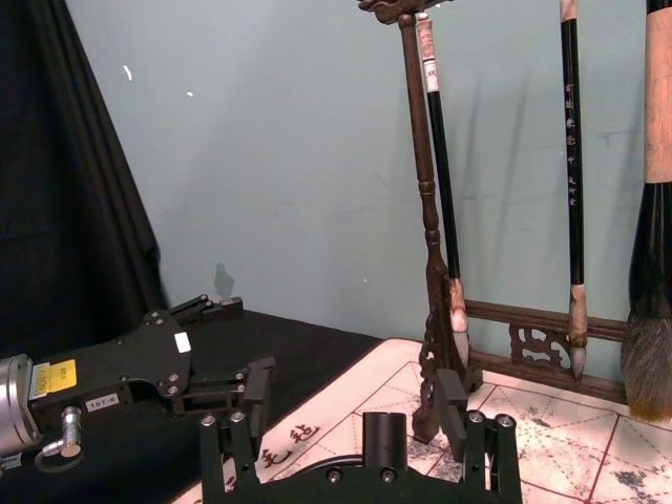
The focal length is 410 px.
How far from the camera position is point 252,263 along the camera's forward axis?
2.264ft

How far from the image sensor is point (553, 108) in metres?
0.351

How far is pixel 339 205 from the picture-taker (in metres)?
0.531

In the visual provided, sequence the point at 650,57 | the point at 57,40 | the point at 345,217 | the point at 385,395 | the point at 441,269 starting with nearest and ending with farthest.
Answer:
the point at 650,57 < the point at 441,269 < the point at 385,395 < the point at 345,217 < the point at 57,40

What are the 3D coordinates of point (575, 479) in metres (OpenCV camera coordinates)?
(0.164, 0.155, 0.279)

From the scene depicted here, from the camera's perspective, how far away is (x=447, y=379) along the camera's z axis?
0.155 metres

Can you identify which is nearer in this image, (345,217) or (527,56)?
(527,56)

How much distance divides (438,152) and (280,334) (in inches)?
14.78

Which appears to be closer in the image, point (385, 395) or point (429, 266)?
point (429, 266)

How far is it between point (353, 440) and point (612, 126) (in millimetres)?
338

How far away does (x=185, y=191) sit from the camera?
29.44 inches

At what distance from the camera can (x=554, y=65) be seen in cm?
34.1

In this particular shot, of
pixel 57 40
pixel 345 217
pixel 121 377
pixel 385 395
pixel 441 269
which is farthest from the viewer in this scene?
pixel 57 40

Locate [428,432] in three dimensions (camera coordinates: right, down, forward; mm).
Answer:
(76, 148, 340)

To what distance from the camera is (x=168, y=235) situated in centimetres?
84.1

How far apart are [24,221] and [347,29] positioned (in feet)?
2.234

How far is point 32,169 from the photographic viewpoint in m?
0.754

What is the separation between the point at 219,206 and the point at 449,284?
47.5cm

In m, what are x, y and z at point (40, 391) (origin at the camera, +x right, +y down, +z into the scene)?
(-0.184, 0.086, 0.253)

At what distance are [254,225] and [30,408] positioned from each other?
433 mm

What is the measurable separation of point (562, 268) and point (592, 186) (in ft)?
0.259

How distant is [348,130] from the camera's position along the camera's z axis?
1.604 feet

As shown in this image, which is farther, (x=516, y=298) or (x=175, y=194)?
(x=175, y=194)
